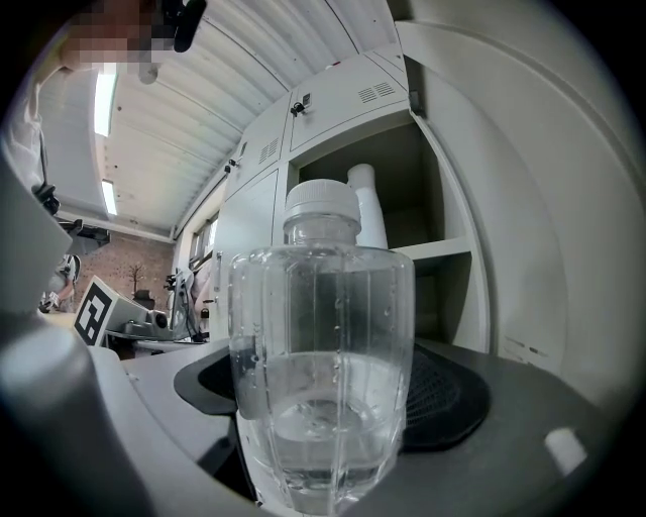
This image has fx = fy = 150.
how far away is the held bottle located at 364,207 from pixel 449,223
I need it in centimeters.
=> 15.4 centimeters
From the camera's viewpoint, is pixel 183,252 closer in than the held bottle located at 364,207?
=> no
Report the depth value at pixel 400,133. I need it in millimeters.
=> 214 millimeters
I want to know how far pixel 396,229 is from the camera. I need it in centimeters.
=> 50.9 centimeters
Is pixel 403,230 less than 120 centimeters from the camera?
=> yes
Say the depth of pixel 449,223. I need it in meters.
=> 0.217 meters
